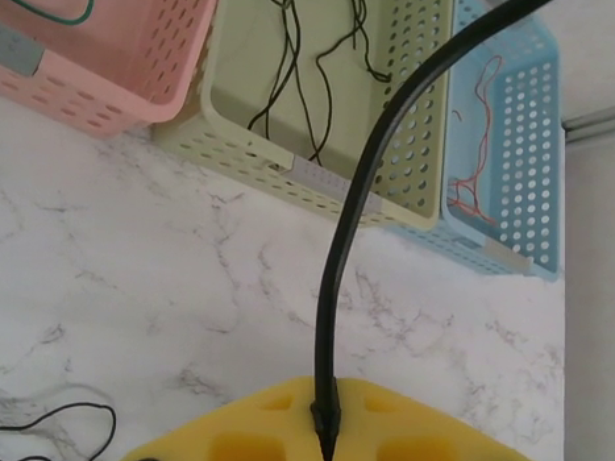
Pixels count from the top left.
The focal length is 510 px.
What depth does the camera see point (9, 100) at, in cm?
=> 29.0 cm
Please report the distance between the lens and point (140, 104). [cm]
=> 25.2 cm
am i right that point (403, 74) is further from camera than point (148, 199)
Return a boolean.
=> true
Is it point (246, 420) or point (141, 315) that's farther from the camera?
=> point (141, 315)
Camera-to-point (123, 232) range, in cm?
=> 32.1 cm
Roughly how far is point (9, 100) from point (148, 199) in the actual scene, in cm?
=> 9.3 cm
